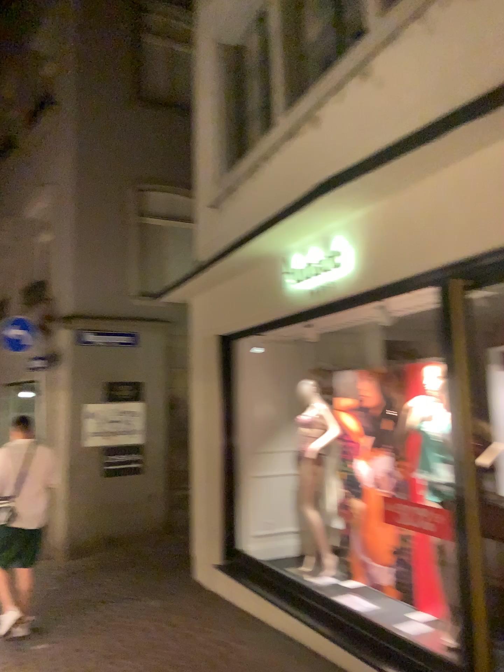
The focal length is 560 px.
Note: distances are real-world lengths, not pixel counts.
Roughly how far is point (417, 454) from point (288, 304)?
140 centimetres

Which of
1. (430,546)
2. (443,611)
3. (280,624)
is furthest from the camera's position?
(280,624)

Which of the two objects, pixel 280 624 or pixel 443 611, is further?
pixel 280 624

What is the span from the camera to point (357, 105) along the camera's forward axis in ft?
11.4

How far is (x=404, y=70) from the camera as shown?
10.2 ft

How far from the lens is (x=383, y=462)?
437 cm

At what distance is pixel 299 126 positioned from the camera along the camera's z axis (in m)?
4.12

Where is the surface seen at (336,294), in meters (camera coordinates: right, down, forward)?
(0.57, -0.23, 3.74)

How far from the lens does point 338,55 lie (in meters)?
4.14

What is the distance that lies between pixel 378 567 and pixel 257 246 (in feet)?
8.78

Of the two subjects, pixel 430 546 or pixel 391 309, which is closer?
pixel 391 309

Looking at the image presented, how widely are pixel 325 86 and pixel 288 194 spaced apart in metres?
0.78

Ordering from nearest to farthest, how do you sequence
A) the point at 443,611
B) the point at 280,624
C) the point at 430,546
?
the point at 443,611 < the point at 430,546 < the point at 280,624

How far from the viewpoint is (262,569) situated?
4.72 metres

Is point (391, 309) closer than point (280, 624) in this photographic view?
Yes

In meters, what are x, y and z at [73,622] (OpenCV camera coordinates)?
(-1.51, 2.49, 4.75)

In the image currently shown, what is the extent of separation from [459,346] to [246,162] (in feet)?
9.32

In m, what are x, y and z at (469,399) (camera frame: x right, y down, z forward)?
(1.15, 0.37, 2.93)

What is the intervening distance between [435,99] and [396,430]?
2305mm

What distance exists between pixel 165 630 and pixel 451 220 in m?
3.74

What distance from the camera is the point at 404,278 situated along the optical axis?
3186 millimetres

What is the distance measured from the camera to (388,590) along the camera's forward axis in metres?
4.40

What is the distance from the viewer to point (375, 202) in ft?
10.6
